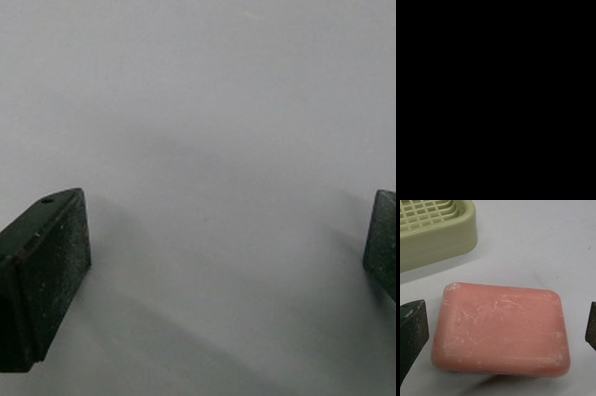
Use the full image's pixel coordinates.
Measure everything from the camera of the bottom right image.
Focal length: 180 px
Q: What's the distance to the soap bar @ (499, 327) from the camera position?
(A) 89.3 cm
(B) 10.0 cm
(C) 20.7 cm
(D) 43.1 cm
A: B
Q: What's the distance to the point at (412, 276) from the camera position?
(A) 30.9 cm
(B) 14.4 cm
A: B
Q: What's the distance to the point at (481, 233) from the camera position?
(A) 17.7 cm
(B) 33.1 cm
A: A
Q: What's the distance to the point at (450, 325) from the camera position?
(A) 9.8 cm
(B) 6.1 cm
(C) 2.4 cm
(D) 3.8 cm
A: A
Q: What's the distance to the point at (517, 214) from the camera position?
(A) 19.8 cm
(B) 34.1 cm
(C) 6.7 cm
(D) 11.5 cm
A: A
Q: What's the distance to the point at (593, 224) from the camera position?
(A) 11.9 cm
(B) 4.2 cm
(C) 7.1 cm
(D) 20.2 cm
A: D
